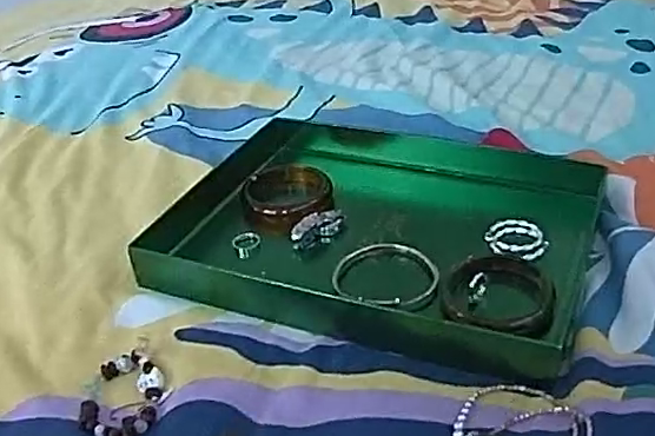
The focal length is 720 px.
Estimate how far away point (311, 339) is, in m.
0.457
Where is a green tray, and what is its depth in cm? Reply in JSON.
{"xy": [431, 195], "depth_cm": 58.4}
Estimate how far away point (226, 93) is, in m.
0.796
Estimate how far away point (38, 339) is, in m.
0.469
